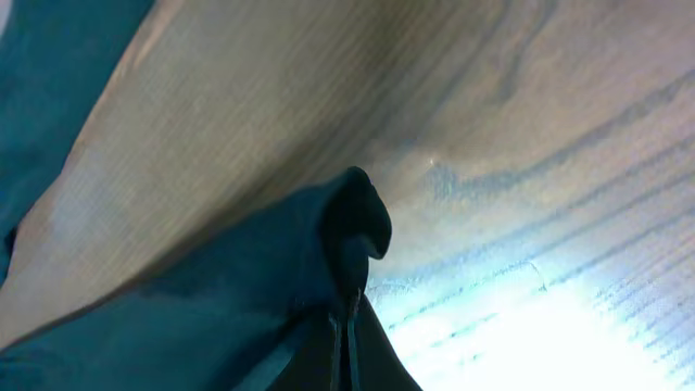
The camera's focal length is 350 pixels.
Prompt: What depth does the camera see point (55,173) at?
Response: about 0.266 m

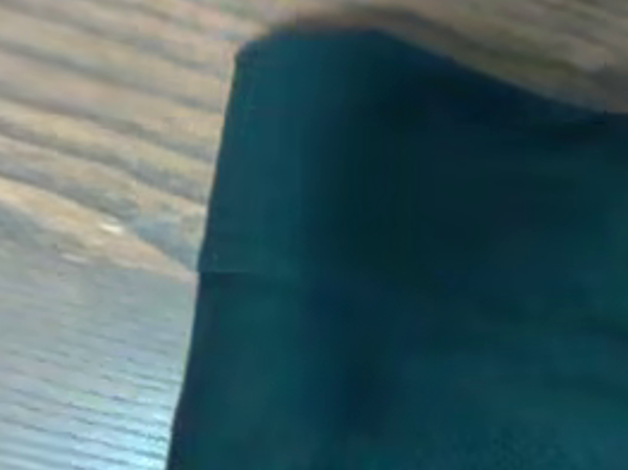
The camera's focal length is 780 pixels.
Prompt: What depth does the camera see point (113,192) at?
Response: about 0.223 m

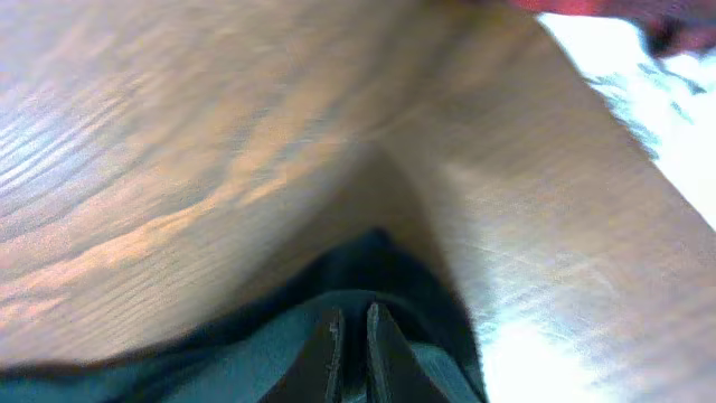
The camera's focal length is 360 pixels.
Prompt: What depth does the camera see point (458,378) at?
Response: about 0.170 m

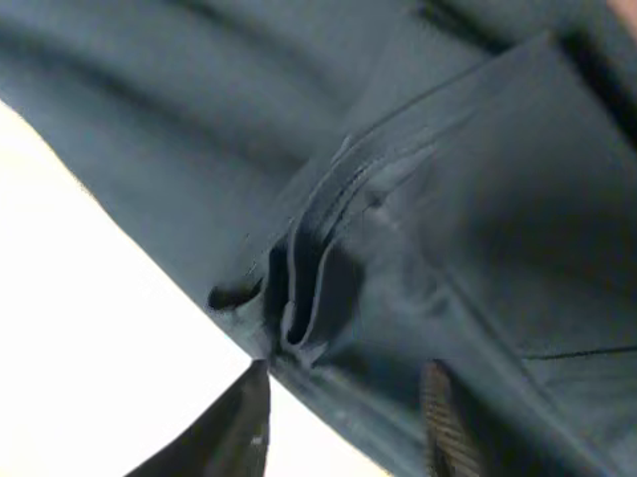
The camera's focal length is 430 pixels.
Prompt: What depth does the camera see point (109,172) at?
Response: about 0.183 m

